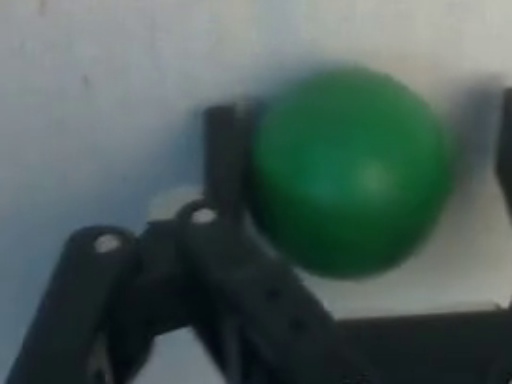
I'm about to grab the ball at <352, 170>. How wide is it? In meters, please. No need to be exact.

0.04

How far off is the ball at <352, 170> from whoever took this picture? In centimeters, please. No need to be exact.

23

